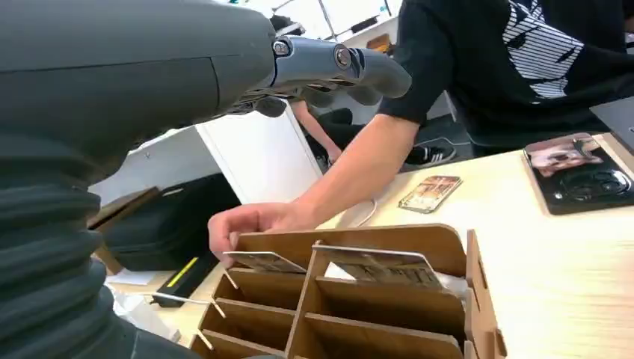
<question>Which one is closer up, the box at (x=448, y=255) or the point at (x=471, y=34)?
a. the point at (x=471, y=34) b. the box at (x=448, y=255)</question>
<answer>b</answer>
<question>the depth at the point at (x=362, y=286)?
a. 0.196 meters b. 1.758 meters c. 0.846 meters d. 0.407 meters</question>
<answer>a</answer>
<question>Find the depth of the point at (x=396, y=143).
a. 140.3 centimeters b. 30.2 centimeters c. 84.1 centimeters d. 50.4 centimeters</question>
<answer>d</answer>
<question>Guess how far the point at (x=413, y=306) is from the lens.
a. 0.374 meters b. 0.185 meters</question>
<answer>b</answer>
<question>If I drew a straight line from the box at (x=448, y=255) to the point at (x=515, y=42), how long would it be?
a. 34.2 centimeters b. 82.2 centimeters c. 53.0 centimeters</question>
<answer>c</answer>
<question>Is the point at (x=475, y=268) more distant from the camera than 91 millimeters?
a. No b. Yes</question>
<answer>b</answer>
